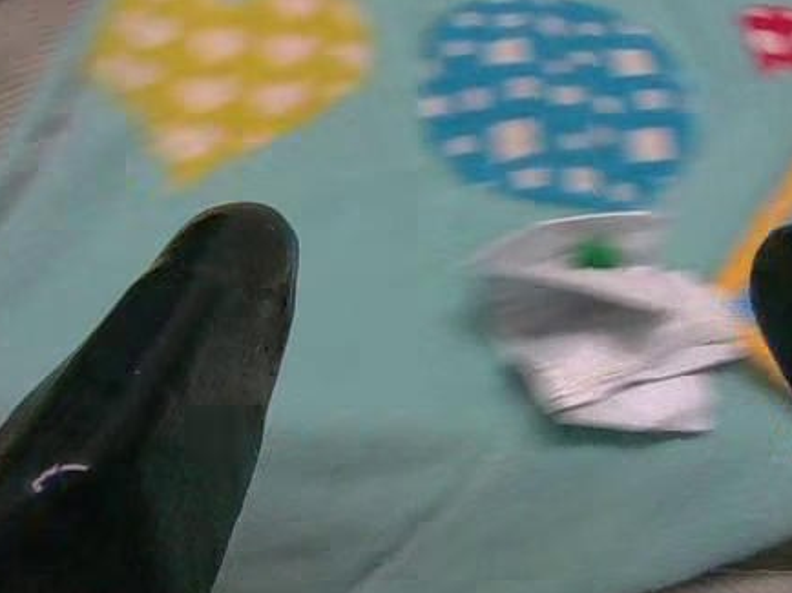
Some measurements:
Is the crumpled wrapper at x=608, y=327 small enough across to fit a 23 centimetres opening?
Answer: yep
How far does the camera sit from the crumpled wrapper at x=608, y=327?
Answer: 25.5 centimetres
